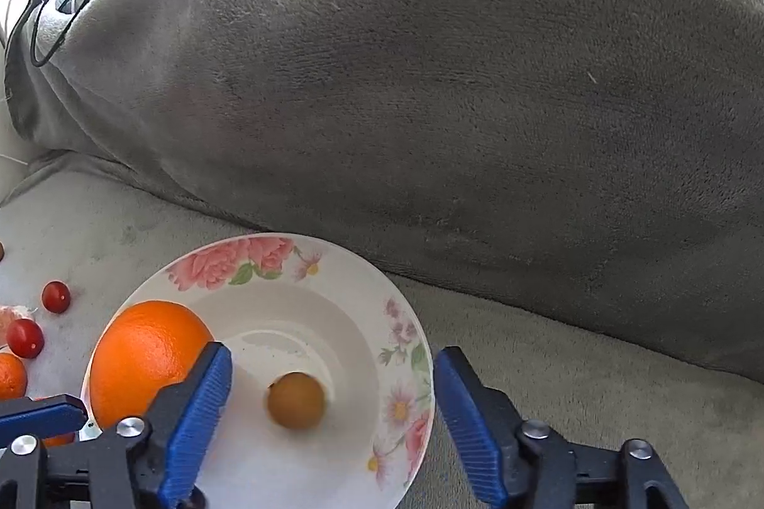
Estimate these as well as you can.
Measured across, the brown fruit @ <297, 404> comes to 2.6 cm.
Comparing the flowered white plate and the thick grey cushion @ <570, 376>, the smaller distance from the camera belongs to the flowered white plate.
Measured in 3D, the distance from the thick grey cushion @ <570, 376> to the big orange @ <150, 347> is 19.9 cm.
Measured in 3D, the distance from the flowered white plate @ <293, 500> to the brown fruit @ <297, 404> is 4.4 cm.
